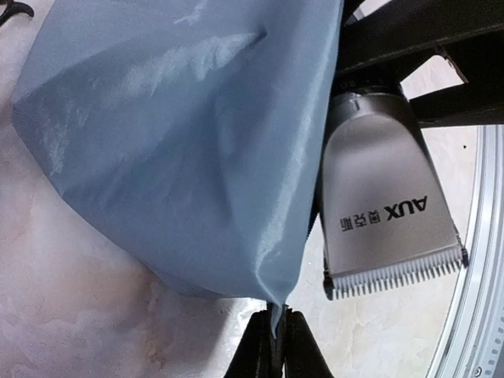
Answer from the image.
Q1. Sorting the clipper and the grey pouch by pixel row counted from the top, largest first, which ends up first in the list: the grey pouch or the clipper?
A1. the clipper

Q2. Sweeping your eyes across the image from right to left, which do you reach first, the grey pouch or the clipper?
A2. the clipper

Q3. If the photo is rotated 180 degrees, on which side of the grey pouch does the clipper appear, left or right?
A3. left

